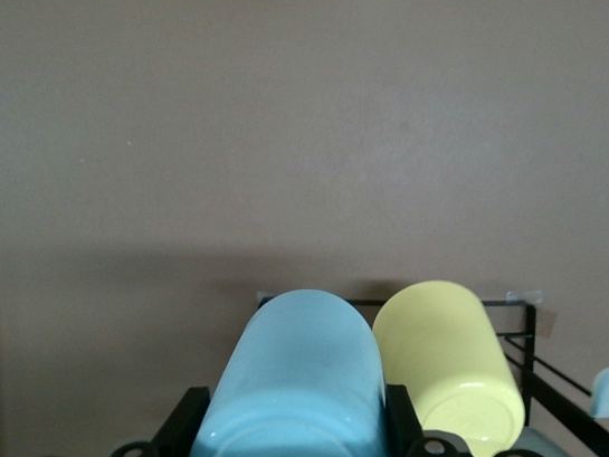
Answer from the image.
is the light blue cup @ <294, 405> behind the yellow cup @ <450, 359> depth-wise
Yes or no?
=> no
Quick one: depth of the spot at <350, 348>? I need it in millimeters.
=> 159
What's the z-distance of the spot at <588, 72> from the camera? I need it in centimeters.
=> 34.5
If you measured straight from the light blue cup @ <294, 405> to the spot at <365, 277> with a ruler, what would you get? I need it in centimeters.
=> 24.6
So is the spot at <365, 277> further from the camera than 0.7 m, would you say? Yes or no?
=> no
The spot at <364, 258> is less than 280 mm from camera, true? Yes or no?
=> no
